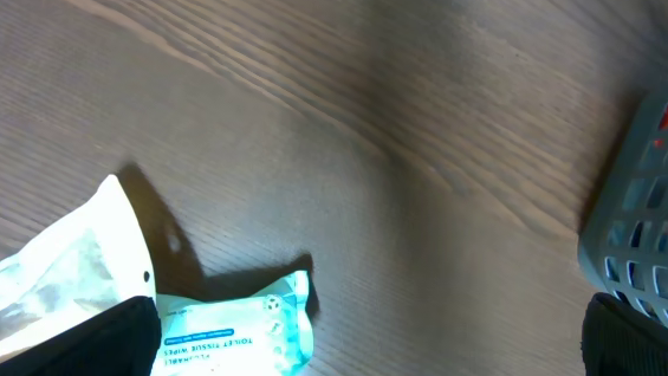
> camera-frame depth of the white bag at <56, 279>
0.269 m
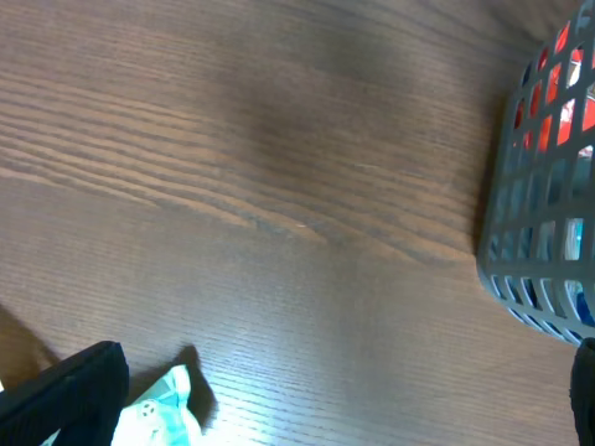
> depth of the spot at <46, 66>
0.334 m
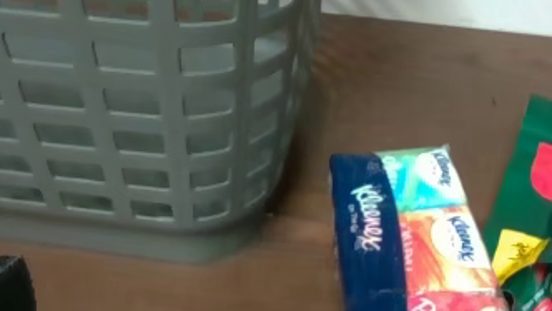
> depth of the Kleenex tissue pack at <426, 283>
0.236 m
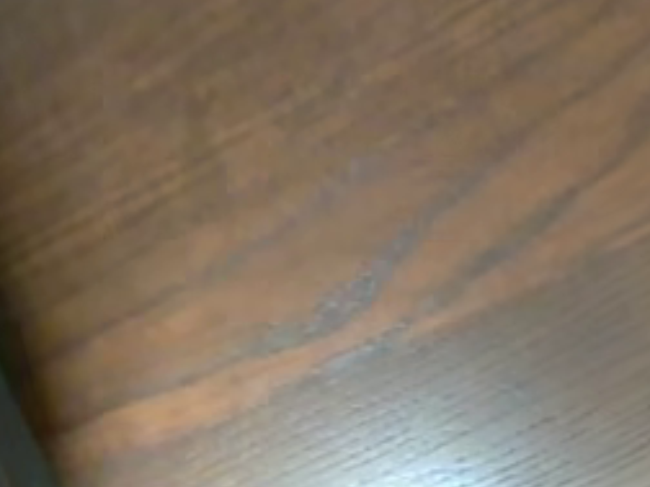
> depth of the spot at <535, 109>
0.265 m
